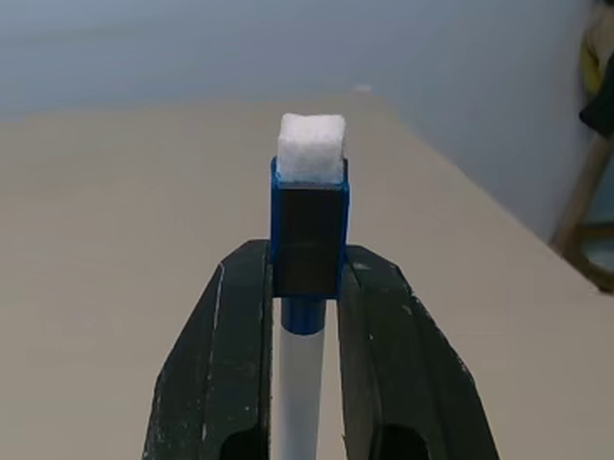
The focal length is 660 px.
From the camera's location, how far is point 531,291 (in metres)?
0.522

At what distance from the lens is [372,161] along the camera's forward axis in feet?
2.481

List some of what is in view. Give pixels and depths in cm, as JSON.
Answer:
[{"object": "small blue-white stick", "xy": [305, 209], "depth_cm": 11.4}]

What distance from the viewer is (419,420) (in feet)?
0.270

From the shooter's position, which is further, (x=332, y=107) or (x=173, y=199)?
(x=332, y=107)

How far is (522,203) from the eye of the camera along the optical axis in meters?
1.626

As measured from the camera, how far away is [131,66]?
125.2cm

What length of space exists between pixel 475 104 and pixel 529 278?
1.009 m

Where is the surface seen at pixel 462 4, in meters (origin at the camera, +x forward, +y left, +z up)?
(1.358, -0.317, 0.464)

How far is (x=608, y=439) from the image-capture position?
1.282 ft

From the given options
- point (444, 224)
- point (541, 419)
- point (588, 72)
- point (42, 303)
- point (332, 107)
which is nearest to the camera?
point (541, 419)

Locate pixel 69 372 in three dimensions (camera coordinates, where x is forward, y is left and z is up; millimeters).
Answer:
(429, 160, -96)

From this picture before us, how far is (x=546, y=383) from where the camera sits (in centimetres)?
43.1

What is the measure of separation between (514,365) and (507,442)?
70mm

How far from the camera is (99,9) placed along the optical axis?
1.188 m

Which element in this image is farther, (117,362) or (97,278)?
(97,278)

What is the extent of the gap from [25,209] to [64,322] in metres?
0.221

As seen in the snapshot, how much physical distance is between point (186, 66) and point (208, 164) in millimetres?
598
